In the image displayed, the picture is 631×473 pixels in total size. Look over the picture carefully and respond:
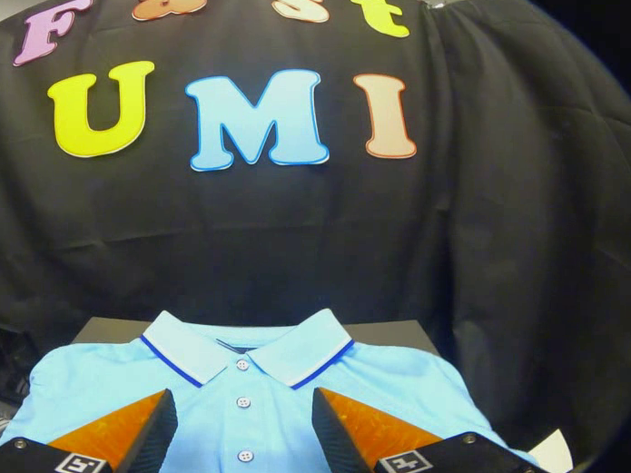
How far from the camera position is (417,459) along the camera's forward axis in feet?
0.215

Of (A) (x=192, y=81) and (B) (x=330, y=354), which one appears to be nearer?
(B) (x=330, y=354)

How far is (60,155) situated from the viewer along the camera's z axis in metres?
0.560

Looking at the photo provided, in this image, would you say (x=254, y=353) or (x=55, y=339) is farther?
(x=55, y=339)

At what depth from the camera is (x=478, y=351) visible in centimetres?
69.0

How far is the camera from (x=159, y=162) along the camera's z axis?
2.211ft

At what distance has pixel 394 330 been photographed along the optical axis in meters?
0.275

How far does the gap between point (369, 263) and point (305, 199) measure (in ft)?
0.933

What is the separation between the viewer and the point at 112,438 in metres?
0.067

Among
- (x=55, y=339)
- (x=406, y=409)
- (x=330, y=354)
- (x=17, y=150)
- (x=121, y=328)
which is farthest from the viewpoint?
(x=55, y=339)

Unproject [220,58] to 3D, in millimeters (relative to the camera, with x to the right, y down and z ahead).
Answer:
(-211, -555, 626)

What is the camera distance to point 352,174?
774 mm

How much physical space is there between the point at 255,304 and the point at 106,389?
0.693 metres

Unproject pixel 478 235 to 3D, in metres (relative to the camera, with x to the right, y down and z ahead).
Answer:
(0.456, -0.018, 0.734)

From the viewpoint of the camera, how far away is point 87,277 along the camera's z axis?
0.662 meters

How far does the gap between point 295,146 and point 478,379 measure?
88.2 cm

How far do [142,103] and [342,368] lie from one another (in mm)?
810

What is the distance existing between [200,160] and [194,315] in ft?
1.693

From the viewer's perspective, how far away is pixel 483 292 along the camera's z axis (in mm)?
712

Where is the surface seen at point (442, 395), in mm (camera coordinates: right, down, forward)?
(103, 128, 177)

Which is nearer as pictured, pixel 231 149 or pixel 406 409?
pixel 406 409

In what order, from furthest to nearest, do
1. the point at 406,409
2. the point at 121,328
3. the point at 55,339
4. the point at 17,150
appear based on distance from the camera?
the point at 55,339, the point at 17,150, the point at 121,328, the point at 406,409

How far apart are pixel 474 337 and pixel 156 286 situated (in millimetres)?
928
